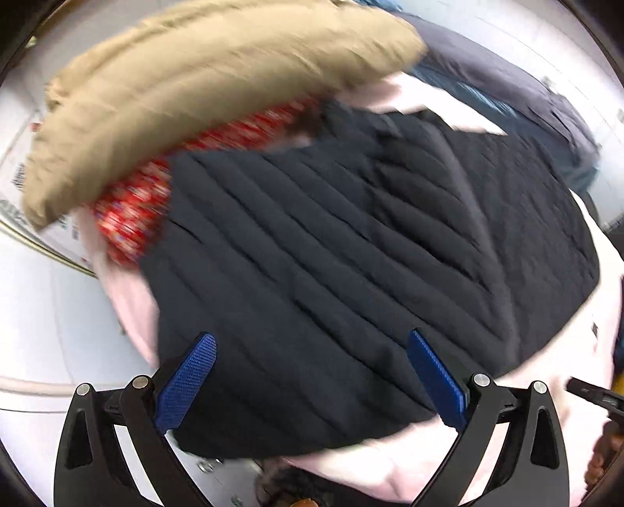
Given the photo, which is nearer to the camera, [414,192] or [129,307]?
[414,192]

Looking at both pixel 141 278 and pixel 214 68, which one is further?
pixel 141 278

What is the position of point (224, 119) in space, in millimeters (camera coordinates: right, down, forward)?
(-77, -125, 175)

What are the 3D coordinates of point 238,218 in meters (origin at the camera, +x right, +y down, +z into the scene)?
(-0.047, -0.027, 0.146)

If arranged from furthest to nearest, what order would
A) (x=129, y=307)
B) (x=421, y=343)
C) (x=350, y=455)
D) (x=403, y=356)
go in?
(x=129, y=307), (x=350, y=455), (x=403, y=356), (x=421, y=343)

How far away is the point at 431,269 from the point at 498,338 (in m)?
0.071

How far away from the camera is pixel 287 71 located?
0.165 meters

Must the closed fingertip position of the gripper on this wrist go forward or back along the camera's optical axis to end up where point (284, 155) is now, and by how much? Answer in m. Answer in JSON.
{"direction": "forward", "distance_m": 0.044}

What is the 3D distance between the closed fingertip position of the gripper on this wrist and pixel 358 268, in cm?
4.6

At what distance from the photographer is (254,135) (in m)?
0.234

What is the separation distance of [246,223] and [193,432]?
5.30 inches

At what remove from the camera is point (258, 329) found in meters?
0.123

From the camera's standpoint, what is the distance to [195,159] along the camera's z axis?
0.153 meters

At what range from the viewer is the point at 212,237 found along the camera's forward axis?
13.9 centimetres

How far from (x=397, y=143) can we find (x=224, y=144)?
166mm

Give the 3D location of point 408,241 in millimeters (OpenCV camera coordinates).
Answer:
(63, -13, 148)

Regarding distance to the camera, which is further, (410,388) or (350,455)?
(350,455)

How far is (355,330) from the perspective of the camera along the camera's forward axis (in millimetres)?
129

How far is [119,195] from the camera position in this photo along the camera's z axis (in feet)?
0.517

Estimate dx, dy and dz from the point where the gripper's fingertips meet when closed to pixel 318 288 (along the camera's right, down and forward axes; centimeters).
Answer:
(0.4, -1.9, 1.0)

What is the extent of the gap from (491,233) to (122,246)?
30.6cm

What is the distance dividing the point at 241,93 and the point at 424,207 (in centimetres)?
17.1

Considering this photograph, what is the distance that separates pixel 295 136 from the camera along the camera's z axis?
11.00 inches

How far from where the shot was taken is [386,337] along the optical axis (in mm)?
128

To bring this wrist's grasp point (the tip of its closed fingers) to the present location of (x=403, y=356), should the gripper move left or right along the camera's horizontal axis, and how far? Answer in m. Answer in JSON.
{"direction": "right", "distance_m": 0.052}

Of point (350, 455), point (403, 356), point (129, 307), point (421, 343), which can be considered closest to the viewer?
point (421, 343)

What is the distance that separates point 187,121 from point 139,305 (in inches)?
7.81
